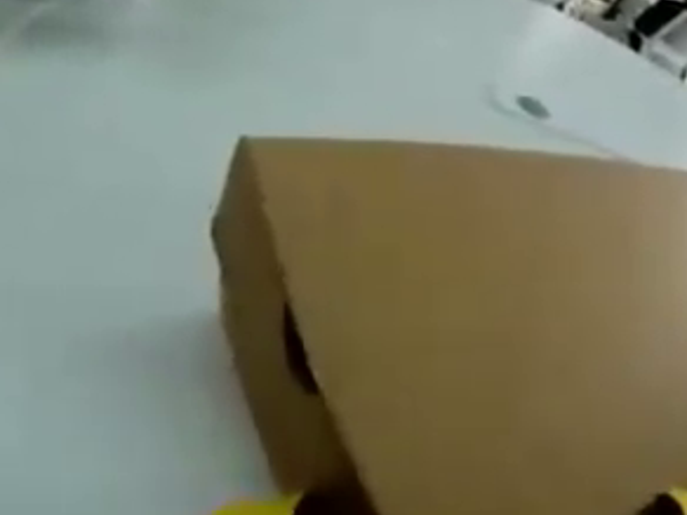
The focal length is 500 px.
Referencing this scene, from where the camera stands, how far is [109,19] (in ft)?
1.241

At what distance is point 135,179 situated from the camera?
264mm

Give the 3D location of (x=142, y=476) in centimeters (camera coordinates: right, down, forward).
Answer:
(-8.1, 7.7, 16.5)

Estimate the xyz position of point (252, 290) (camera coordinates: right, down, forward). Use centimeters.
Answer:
(-2.6, 0.9, 14.1)

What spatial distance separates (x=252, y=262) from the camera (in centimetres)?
14.1

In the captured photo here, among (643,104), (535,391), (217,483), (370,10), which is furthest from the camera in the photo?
(643,104)

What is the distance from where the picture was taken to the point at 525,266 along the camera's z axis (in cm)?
14.7

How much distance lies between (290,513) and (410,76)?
1.383 ft

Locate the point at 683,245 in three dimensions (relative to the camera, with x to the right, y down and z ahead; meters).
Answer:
(0.153, -0.007, 0.190)

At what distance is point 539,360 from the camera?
4.86 inches

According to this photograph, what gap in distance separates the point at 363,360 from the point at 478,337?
0.033m

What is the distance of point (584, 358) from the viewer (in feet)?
0.421

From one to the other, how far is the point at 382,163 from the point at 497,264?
4.9cm

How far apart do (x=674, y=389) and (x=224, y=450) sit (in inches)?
6.45

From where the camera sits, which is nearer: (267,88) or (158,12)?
(267,88)

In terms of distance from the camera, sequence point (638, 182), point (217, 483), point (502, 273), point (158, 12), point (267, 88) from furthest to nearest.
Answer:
point (158, 12) → point (267, 88) → point (638, 182) → point (217, 483) → point (502, 273)

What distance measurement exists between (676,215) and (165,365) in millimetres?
248

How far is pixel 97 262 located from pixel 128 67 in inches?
7.37

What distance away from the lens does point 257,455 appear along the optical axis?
18.3 centimetres

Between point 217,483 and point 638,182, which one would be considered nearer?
point 217,483

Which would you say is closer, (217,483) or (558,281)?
(558,281)

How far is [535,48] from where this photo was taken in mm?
650

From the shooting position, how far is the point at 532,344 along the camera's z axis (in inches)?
5.00
